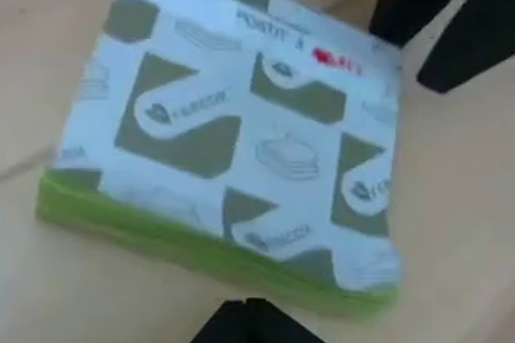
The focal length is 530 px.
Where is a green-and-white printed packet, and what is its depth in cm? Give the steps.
Pixel: (232, 131)
Endpoints: (94, 53), (391, 173)
Apparent size = sqrt((391 - 94)^2 + (173 - 53)^2) = 320 px
Actual size ≈ 7.3 cm
Depth = focal length * actual size / apparent size = 530 * 7.3 / 320 = 12.1 cm
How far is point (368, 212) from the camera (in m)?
0.118
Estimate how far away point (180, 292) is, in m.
0.111
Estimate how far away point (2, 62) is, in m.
0.114
